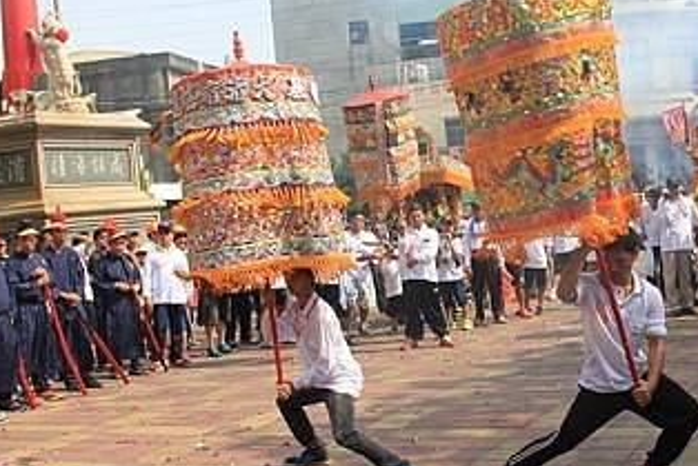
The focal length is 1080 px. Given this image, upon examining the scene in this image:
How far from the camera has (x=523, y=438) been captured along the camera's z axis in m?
7.47

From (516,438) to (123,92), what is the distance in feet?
126

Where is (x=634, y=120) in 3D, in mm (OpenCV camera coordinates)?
(12675, -5008, 47322)

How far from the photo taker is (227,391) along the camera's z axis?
11.0m

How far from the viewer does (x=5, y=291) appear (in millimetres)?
10879

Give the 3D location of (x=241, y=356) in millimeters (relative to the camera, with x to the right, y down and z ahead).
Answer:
(-1387, 1604, 14288)

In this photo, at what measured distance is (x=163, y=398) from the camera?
11.0m

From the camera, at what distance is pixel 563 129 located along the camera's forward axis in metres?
5.89

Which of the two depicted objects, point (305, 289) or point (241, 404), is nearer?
point (305, 289)

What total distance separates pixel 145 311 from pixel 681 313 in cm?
674

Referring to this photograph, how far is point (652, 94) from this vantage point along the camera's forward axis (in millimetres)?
49190

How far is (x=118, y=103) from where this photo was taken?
43.8m

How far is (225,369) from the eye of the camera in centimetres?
1297

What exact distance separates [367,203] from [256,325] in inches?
187

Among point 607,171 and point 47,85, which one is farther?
point 47,85

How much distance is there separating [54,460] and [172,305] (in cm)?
532

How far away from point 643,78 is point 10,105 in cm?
3837

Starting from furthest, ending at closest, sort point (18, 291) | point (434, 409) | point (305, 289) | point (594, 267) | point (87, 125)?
point (87, 125), point (18, 291), point (434, 409), point (305, 289), point (594, 267)

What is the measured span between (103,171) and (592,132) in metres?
11.2

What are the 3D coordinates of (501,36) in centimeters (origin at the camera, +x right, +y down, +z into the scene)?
(85, -109, 599)

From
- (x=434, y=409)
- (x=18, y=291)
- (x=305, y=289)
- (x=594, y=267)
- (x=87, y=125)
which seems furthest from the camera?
(x=87, y=125)

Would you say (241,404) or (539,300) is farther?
(539,300)

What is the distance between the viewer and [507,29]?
5972 mm
